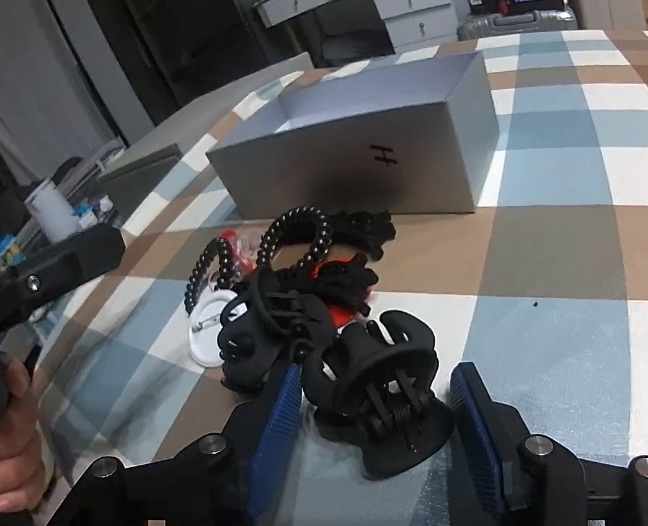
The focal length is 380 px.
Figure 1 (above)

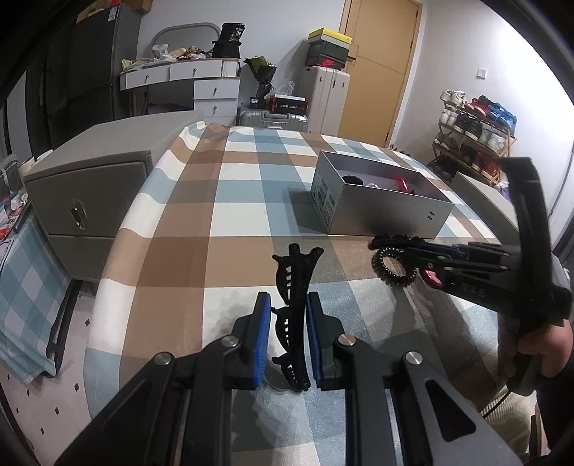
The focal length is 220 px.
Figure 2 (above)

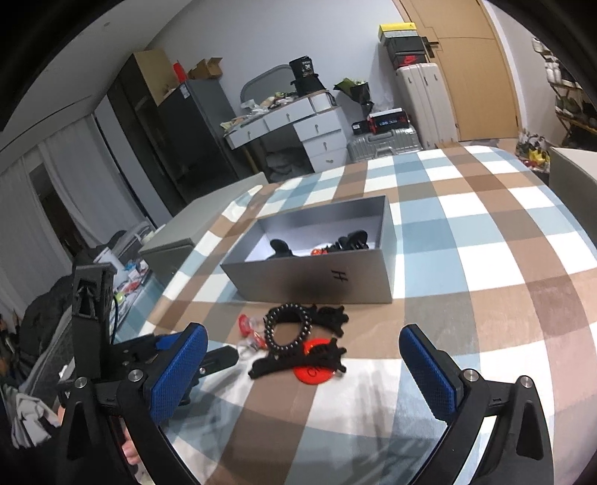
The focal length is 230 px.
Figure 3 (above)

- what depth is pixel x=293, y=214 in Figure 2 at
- about 26.4 centimetres
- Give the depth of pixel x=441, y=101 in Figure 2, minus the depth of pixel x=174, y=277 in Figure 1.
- 113.6 centimetres
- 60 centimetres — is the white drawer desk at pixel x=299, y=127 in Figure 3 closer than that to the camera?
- no
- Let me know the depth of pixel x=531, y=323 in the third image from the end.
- about 12.9 centimetres
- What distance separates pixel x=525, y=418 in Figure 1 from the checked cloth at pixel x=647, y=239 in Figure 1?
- about 10.3 centimetres
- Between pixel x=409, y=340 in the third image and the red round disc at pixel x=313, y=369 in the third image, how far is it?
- about 10.5 centimetres
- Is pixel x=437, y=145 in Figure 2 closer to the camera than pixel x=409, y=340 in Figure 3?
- no
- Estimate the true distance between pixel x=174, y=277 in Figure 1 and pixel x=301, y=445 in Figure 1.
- about 19.5 centimetres
